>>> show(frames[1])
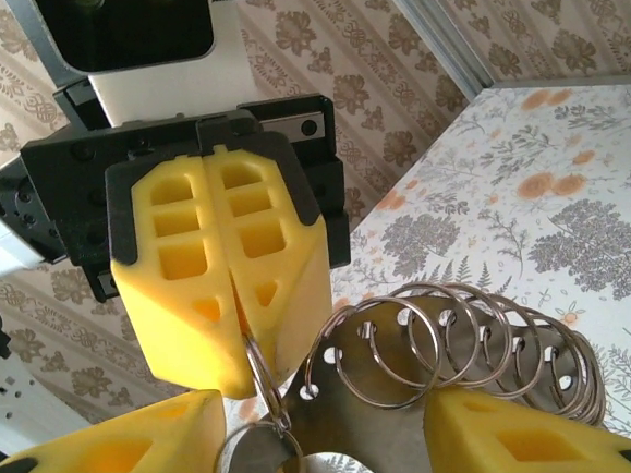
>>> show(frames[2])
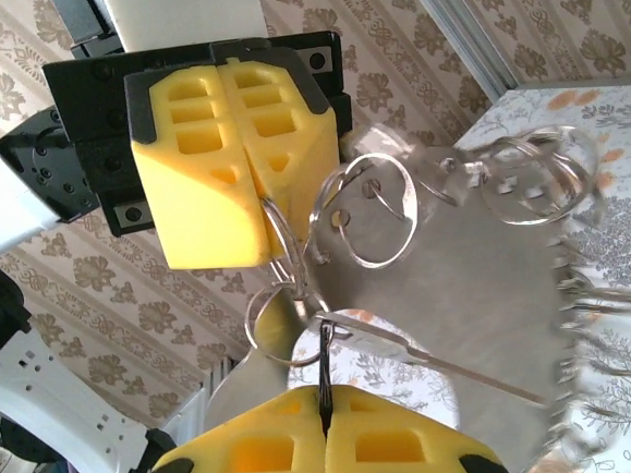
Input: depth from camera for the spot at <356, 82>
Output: About 738 millimeters
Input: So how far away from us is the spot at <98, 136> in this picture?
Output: About 142 millimeters
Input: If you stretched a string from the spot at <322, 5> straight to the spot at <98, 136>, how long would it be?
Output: About 652 millimeters
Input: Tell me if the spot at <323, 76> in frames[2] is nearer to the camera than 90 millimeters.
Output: No
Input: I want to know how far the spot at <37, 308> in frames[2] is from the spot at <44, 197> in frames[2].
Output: About 617 millimeters
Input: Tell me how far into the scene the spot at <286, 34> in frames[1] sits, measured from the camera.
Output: About 692 millimeters
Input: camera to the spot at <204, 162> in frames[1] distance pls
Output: About 118 millimeters
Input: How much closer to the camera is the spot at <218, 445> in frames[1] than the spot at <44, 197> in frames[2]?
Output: 150 millimeters
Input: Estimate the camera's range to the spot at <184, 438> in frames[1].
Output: About 70 millimeters
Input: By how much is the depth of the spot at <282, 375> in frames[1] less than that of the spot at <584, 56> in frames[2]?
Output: 500 millimeters
